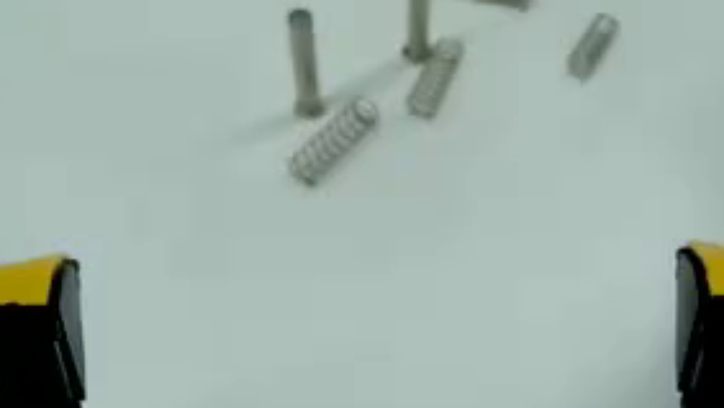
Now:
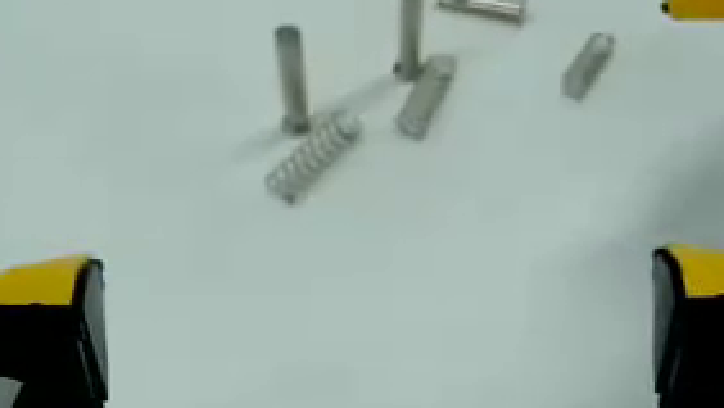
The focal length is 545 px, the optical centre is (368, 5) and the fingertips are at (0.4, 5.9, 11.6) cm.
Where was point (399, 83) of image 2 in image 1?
[408, 65]
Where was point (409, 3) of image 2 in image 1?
out of view
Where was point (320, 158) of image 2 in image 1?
[340, 144]
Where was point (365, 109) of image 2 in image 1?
[378, 91]
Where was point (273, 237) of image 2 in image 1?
[288, 222]
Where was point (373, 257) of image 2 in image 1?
[389, 237]
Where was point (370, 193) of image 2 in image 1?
[387, 177]
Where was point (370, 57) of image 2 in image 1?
[380, 42]
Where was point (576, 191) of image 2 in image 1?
[584, 174]
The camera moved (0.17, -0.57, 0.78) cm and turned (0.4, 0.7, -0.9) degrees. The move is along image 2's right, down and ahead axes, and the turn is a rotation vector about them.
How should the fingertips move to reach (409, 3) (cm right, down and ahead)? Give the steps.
In image 1: out of view, so can't triangulate
Estimated depth ≈ 27.2 cm
Right of the camera = (x − centre x) × depth ÷ focal length = (409 − 368) × 27.2 ÷ 545 = 2.0 cm
Down from the camera = (y − centre y) × depth ÷ focal length = (3 − 5) × 27.2 ÷ 545 = -0.1 cm
From the fingertips = (right, down, depth) − fingertips = (2.0, -0.1, 27.2) − (0.4, 5.9, 11.6) = (1.6, -6.0, 15.6) cm
Between the fingers? no
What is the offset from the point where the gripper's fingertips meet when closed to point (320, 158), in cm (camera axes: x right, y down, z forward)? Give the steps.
In image 1: (340, 144)
Lens distortion: too large to triangulate
Estimated depth ≈ 24.6 cm
Right of the camera ≈ -2.2 cm
Down from the camera ≈ 7.1 cm
From the fingertips = (right, down, depth) − fingertips = (-2.2, 7.1, 24.6) − (0.4, 5.9, 11.6) = (-2.6, 1.2, 13.0) cm
Between the fingers? no
